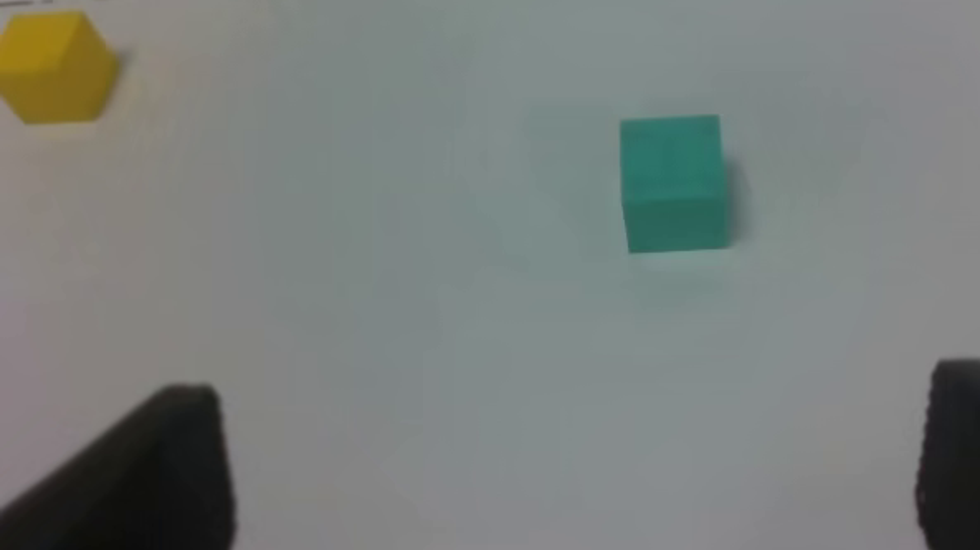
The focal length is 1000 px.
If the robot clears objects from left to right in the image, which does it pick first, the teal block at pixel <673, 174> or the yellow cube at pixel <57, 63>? the yellow cube
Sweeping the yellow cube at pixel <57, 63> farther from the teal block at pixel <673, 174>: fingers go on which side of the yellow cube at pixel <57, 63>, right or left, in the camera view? right
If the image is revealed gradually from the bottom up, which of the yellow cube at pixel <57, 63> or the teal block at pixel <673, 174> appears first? the teal block
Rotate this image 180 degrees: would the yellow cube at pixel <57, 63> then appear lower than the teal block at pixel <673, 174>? yes
